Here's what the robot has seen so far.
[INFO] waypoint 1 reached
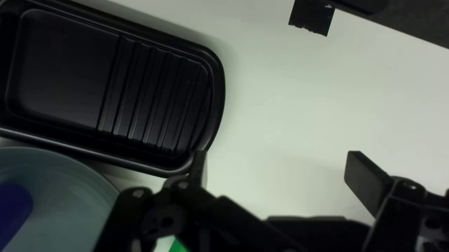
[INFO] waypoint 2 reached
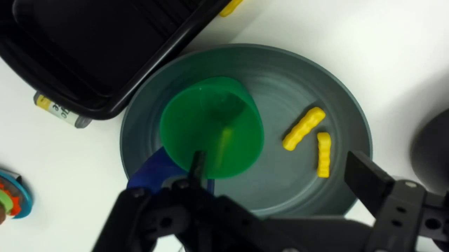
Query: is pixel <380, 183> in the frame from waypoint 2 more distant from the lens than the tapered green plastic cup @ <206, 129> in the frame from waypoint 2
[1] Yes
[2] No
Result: 2
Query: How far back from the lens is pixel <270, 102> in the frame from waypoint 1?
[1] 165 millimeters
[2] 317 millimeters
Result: 2
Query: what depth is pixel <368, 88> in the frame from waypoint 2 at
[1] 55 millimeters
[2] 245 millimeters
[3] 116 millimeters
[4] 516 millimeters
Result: 2
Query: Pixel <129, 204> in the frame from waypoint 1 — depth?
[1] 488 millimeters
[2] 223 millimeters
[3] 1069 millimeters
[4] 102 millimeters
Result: 4
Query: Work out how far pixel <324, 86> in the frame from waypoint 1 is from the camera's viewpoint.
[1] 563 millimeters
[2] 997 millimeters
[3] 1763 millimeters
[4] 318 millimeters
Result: 4
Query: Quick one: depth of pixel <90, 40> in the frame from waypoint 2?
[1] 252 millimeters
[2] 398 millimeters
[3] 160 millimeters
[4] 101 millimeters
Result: 1
